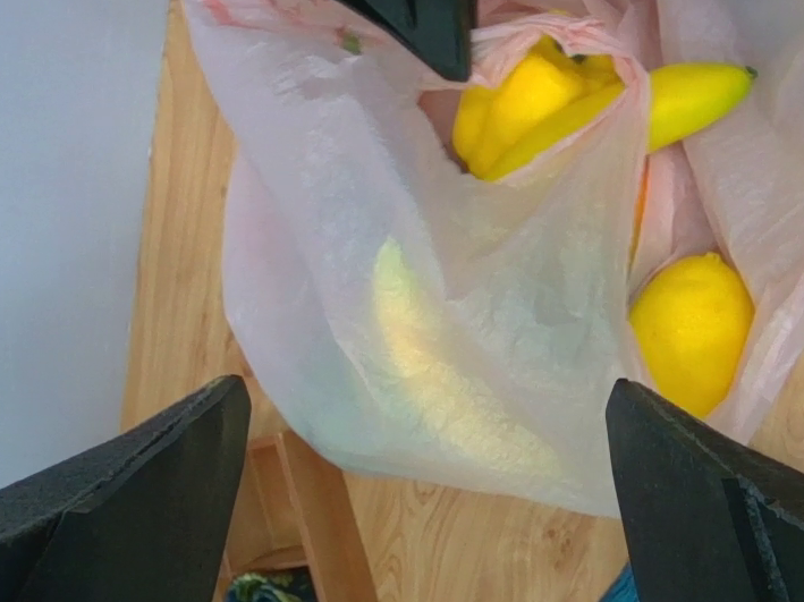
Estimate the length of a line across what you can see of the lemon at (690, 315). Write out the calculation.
Physical size ≈ 6.3 cm
Opposite edges: (667, 267), (727, 392)
Size in the image = √((727 − 667)² + (392 − 267)²) = 139 px
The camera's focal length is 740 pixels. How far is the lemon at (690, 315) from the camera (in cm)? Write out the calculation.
Depth = focal length × physical size ÷ size in the image = 740 × 6.3 ÷ 139 = 33.5 cm
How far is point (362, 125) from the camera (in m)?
0.30
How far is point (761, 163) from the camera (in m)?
0.33
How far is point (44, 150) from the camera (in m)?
0.56
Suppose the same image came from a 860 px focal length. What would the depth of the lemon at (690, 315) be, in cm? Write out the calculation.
Depth = focal length × physical size ÷ size in the image = 860 × 6.3 ÷ 139 = 39.0 cm
